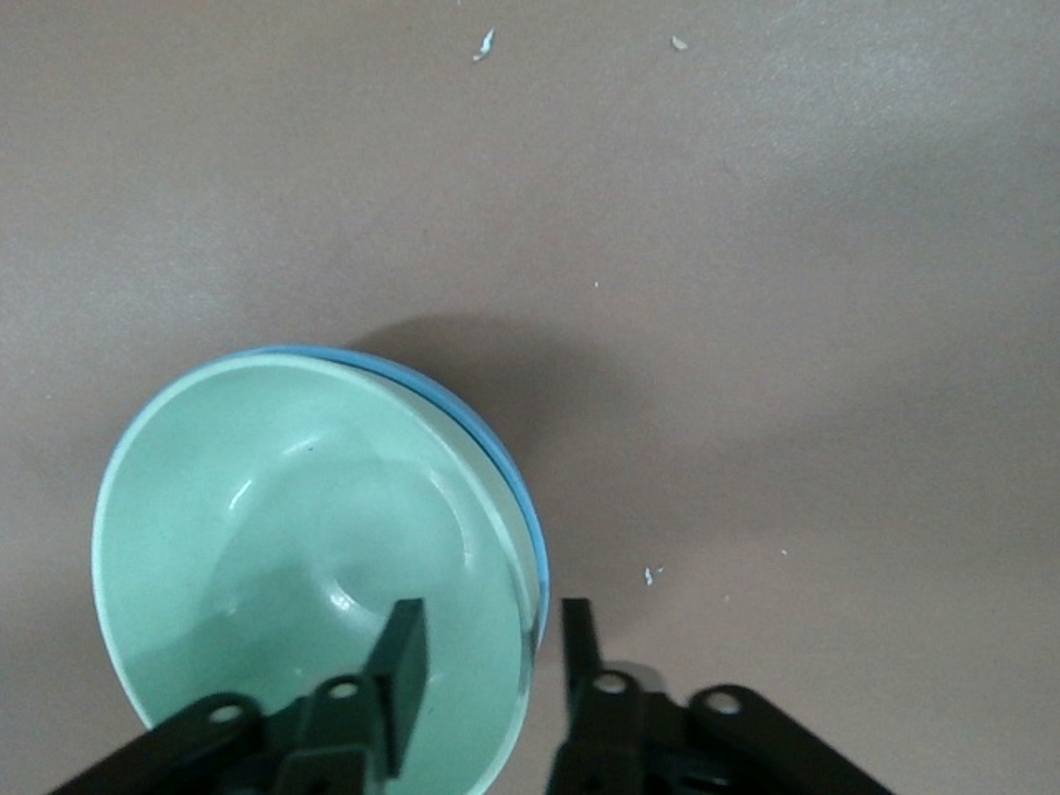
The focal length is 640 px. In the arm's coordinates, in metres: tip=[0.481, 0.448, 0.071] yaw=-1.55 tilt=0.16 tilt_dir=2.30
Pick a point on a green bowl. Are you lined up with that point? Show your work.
Green bowl: pixel (289, 496)
Spot straight below the gripper: (510, 573)
Gap right in the image: about -0.071 m
Gap up in the image: about 0.021 m
Image right, in the arm's axes = (cos(yaw), sin(yaw)) = (cos(-1.55), sin(-1.55)) = (0.021, -1.000)
Image up, in the arm's axes = (-sin(yaw), cos(yaw)) = (1.000, 0.021)
Move = gap right * image right + gap up * image up = -0.071 * (0.021, -1.000) + 0.021 * (1.000, 0.021) = (0.020, 0.071) m
Target = tip + move = (0.481, 0.448) + (0.020, 0.071) = (0.501, 0.519) m
Length of the move = sqrt(0.020^2 + 0.071^2) = 0.074 m
Lined up (within 0.02 m)? 0.074 >= 0.02, so no
